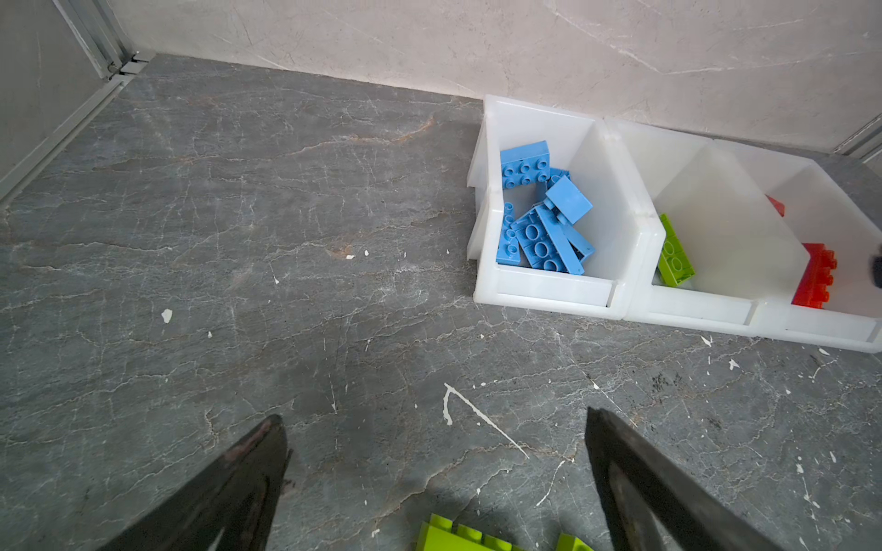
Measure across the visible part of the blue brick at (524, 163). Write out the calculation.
True span ~ 3.5 cm
Endpoints: (521, 146), (528, 183)
Span in the image = sqrt((528 - 521)**2 + (183 - 146)**2) = 38 px
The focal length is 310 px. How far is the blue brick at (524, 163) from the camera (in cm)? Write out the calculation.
Distance from the camera = focal length * true span / span in the image = 310 * 3.5 / 38 = 28.6 cm
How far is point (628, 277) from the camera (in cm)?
23.0
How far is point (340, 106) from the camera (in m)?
0.38
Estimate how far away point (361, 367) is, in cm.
21.8
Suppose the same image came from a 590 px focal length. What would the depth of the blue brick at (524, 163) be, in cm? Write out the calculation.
Distance from the camera = focal length * true span / span in the image = 590 * 3.5 / 38 = 54.3 cm
